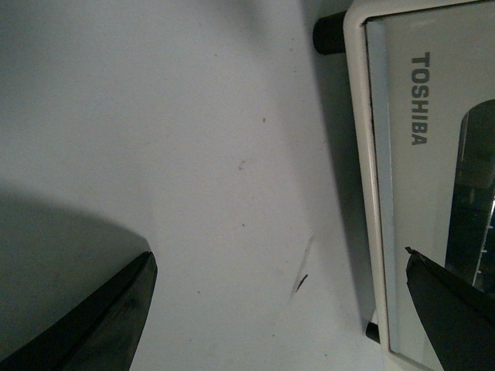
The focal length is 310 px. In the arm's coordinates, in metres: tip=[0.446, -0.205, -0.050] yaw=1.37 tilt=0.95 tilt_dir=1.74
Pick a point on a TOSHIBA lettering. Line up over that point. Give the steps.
TOSHIBA lettering: pixel (418, 99)
Going straight down, the gripper lands at: (211, 234)
Offset right in the picture ≈ 0.062 m
Offset up in the picture ≈ 0.053 m
Picture right, in the arm's axes = (cos(yaw), sin(yaw)) = (cos(1.37), sin(1.37)) = (0.199, 0.980)
Picture up, in the arm's axes = (-sin(yaw), cos(yaw)) = (-0.980, 0.199)
Move = offset right × picture right + offset up × picture up = 0.062 × (0.199, 0.980) + 0.053 × (-0.980, 0.199) = (-0.040, 0.071) m
New position = tip + move = (0.446, -0.205) + (-0.040, 0.071) = (0.406, -0.134) m
Length of the move = √((-0.040)² + 0.071²) = 0.081 m
Lined up to begin with (within 0.02 m)? 0.081 ≥ 0.02, so no
